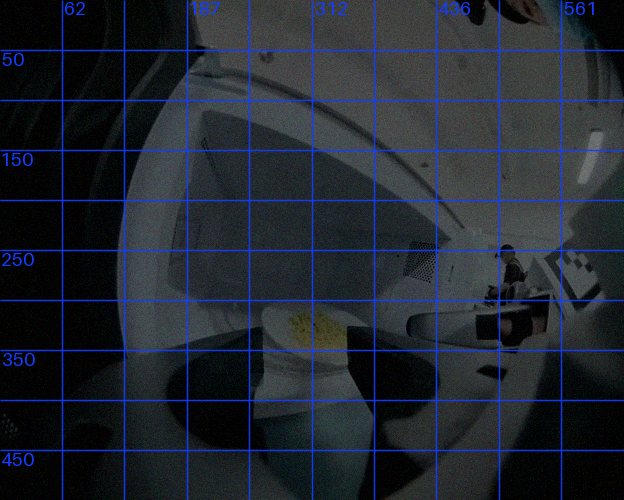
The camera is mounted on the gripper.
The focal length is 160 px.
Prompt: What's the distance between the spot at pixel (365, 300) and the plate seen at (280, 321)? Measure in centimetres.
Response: Approx. 17.5cm.

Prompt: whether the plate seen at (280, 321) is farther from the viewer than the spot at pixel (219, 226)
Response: No.

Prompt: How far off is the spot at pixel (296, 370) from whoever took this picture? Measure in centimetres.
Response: Approx. 12.7cm.

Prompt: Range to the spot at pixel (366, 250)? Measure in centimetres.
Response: Approx. 31.3cm.

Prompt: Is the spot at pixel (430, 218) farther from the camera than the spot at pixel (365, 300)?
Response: No.

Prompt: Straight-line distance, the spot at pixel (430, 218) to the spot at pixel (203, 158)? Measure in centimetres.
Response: Approx. 20.7cm.

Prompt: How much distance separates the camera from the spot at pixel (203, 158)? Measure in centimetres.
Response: Approx. 8.6cm.

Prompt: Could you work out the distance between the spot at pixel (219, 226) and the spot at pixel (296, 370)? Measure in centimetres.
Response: Approx. 27.7cm.

